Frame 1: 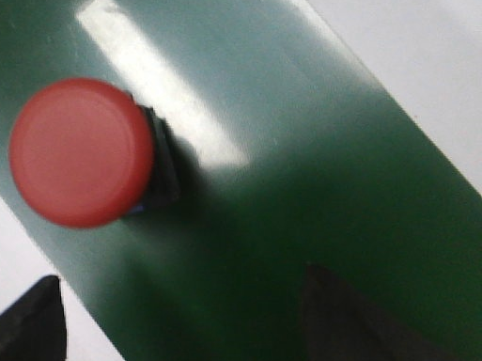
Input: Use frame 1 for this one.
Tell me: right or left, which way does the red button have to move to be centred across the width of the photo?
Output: right
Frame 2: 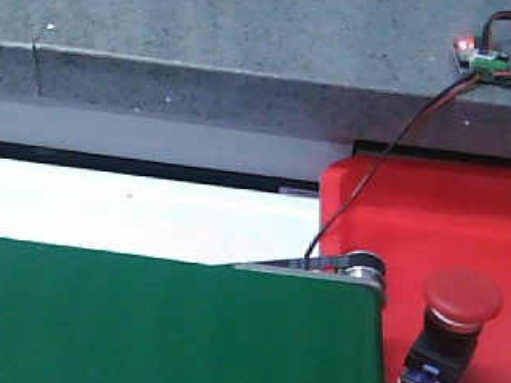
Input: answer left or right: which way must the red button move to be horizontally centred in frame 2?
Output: left
